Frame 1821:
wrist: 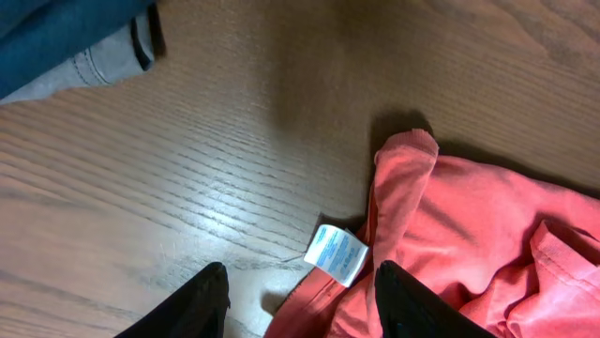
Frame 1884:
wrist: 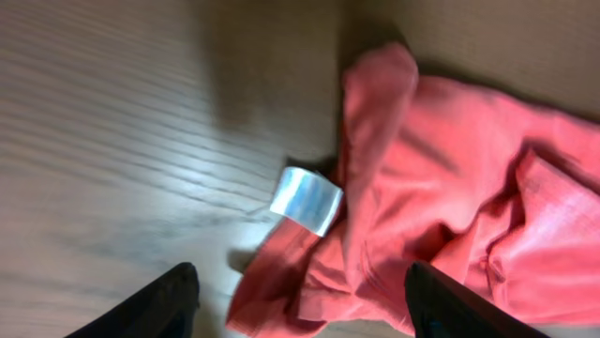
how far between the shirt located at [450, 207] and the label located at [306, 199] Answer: 3.2 in
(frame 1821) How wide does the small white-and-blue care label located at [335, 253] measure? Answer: Close to 1.4 in.
